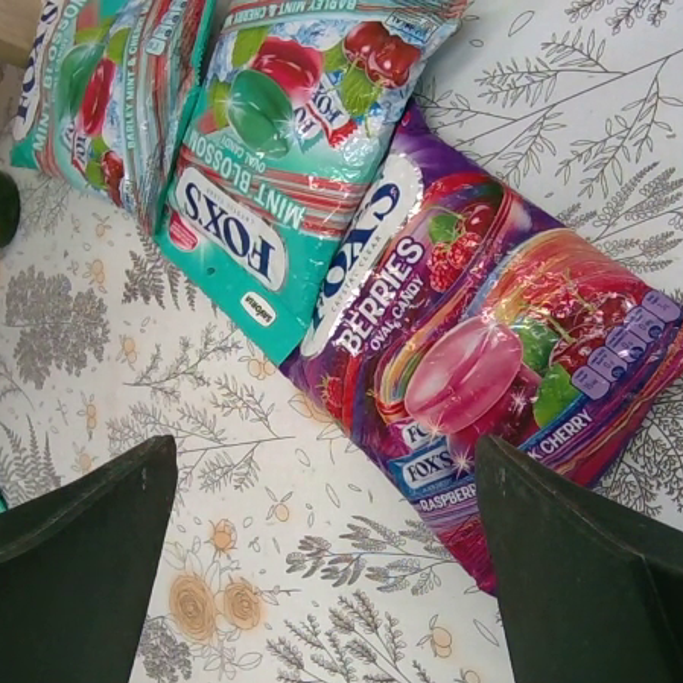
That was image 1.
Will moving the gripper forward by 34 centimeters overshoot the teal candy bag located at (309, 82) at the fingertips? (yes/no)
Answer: Yes.
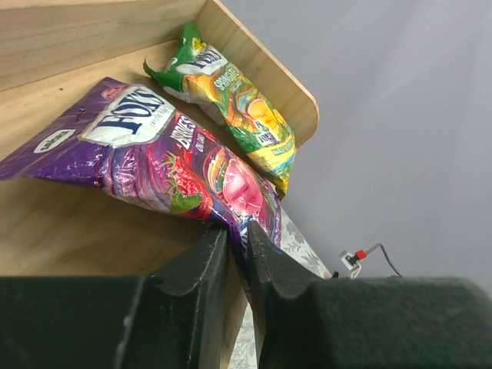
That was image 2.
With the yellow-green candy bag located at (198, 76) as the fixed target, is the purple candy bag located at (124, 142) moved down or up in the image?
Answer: up
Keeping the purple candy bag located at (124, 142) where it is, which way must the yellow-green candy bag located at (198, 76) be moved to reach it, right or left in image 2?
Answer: left
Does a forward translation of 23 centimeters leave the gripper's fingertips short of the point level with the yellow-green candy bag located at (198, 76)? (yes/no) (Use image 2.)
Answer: No.
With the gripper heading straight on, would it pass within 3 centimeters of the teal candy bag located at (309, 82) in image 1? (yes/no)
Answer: Yes.
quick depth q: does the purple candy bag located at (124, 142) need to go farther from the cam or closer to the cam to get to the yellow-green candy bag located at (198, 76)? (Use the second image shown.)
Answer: farther
